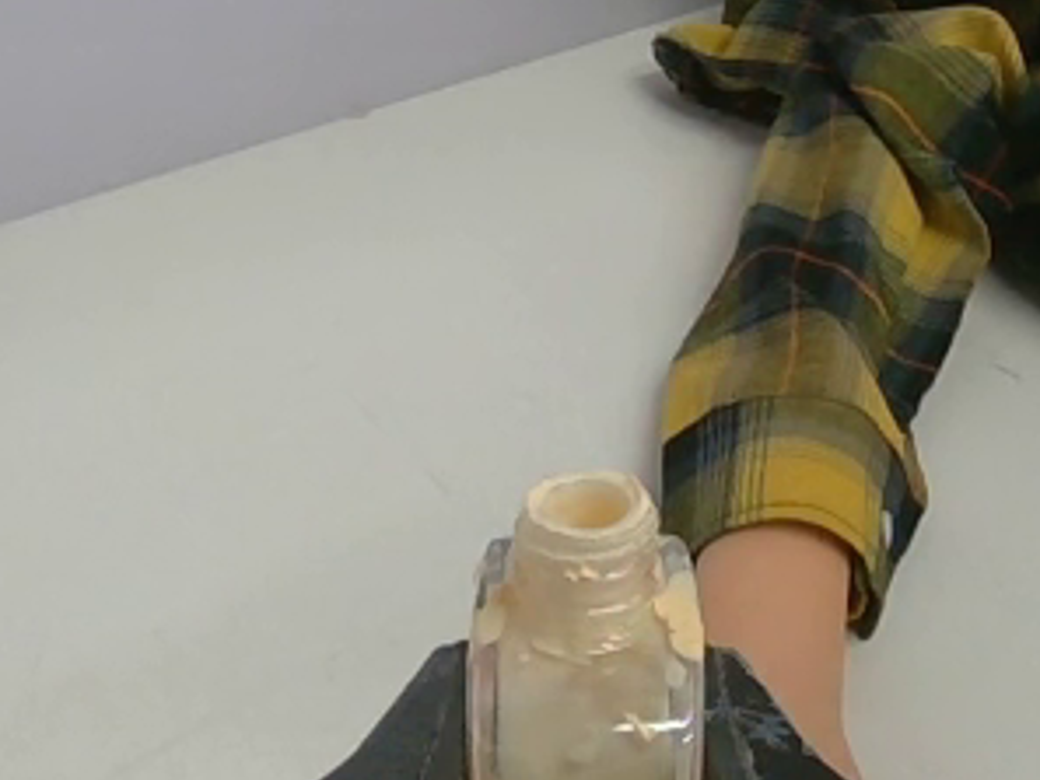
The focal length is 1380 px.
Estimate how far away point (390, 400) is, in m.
0.481
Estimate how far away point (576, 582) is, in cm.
11.8
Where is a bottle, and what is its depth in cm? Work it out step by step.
Position in the image: (586, 690)
Endpoints: (470, 727), (698, 727)
Size in the image = 698 - 470 = 228 px
Real size: about 1.9 cm
Depth = focal length * real size / size in the image = 1380 * 1.9 / 228 = 11.5 cm
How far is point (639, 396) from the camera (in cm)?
49.5
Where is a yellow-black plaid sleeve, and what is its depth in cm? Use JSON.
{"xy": [1031, 29], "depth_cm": 58.2}
